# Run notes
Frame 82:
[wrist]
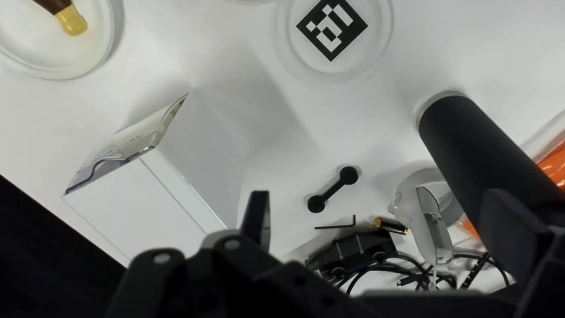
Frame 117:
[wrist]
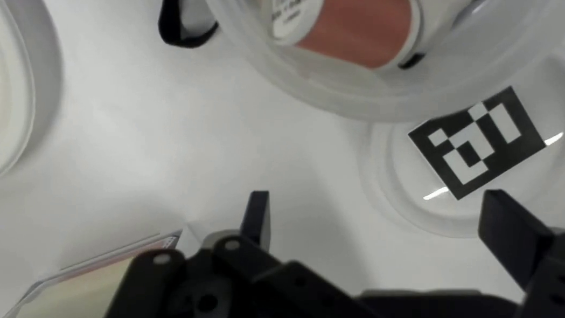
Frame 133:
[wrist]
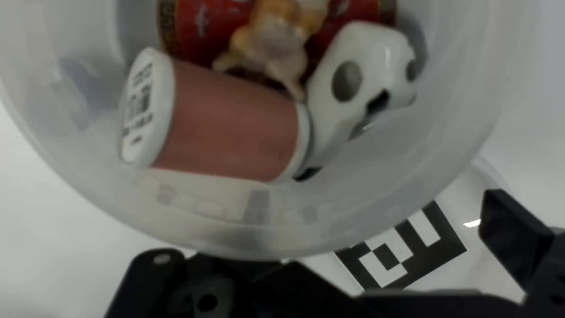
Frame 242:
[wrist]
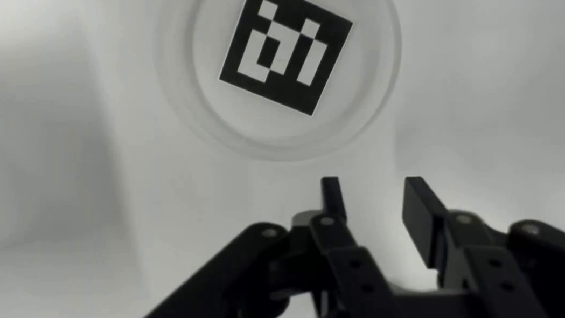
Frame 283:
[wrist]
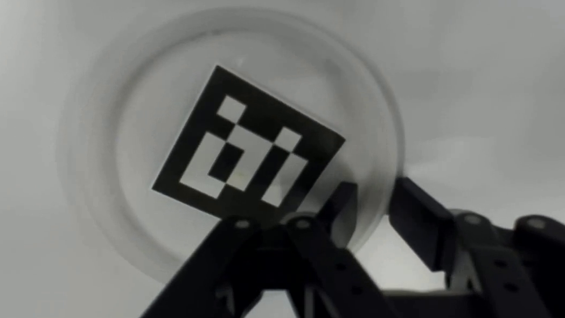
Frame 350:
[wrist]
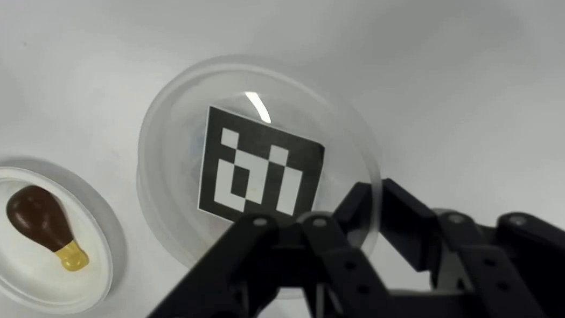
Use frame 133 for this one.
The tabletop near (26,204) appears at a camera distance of 185 mm.
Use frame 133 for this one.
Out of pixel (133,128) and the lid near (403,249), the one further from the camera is the lid near (403,249).
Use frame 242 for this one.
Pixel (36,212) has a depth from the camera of 255 mm.
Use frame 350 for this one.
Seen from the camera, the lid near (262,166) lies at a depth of 179 mm.
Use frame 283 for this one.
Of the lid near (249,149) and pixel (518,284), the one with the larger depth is the lid near (249,149).
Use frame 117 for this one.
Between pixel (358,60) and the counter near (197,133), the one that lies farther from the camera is the counter near (197,133).
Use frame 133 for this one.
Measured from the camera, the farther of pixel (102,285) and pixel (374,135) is pixel (102,285).
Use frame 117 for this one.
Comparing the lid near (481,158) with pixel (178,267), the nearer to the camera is pixel (178,267).
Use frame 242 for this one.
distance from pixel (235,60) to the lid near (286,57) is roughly 28 mm
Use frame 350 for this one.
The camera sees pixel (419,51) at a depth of 240 mm.
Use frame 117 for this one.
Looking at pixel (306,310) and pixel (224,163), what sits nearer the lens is pixel (306,310).
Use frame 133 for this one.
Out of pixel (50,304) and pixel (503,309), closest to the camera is pixel (503,309).
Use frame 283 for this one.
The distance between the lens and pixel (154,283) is 176 mm.
